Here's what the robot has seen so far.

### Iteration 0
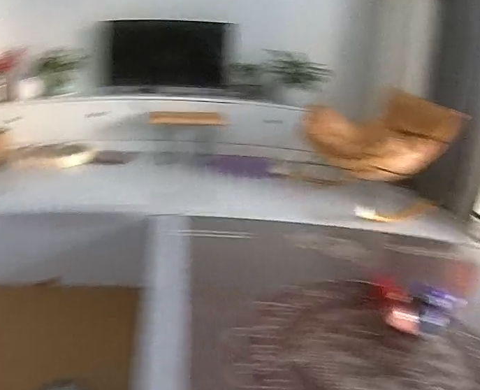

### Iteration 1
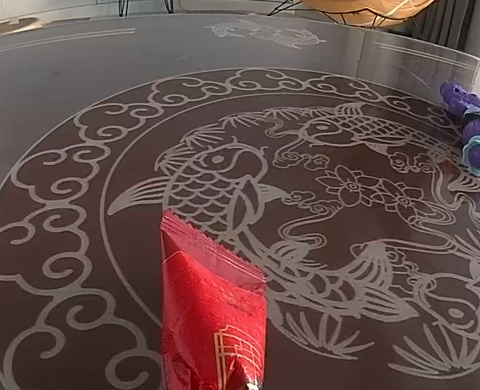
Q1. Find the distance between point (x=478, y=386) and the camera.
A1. 0.4 ft

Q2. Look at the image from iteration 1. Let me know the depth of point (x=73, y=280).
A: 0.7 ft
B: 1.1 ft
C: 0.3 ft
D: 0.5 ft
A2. D: 0.5 ft

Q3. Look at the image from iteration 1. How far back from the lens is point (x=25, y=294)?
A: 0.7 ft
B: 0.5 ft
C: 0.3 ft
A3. B: 0.5 ft

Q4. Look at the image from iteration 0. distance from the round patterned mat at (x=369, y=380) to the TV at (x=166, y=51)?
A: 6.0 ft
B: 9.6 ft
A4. B: 9.6 ft

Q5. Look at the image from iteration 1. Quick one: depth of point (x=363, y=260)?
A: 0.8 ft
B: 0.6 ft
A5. B: 0.6 ft

